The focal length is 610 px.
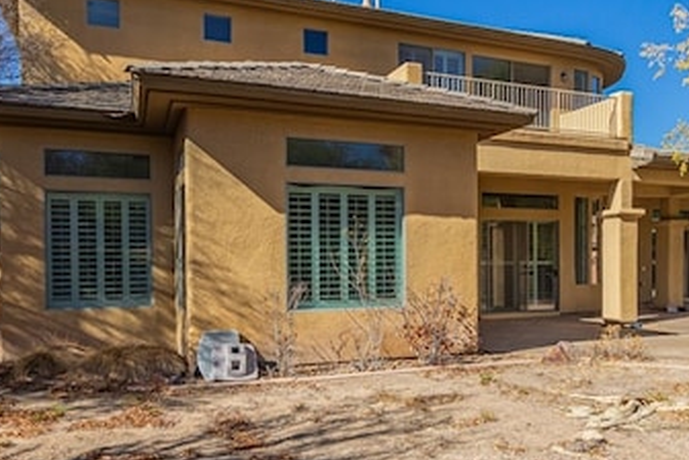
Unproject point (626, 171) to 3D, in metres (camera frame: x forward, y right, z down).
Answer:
(13.39, 6.40, -1.32)

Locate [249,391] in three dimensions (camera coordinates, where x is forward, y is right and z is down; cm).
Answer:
(810, -123, 213)

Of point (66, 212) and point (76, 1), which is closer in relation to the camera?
point (66, 212)

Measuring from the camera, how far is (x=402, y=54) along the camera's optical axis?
15.5 m

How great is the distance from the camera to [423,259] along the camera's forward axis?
33.3 ft

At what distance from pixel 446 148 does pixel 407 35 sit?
6185 mm

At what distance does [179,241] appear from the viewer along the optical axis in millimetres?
10069

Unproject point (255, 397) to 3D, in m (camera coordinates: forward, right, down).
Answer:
(7.75, -1.10, 2.12)

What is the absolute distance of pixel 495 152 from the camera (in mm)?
12719

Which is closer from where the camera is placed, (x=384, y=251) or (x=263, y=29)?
(x=384, y=251)

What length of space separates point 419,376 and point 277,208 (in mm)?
3272

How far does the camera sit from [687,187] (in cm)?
1673

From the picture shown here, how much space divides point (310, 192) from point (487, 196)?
7639 millimetres

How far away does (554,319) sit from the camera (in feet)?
51.0

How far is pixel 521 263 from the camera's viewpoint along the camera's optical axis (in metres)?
16.4

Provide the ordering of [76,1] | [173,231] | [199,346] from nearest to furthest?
[199,346] → [173,231] → [76,1]

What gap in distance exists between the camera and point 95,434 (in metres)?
6.22

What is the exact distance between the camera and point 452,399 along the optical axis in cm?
738

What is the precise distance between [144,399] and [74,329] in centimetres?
306

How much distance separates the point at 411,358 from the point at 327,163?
3476 millimetres

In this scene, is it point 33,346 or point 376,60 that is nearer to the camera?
point 33,346

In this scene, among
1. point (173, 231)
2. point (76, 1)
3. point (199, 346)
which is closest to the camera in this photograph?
point (199, 346)

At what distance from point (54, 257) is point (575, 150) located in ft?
34.0
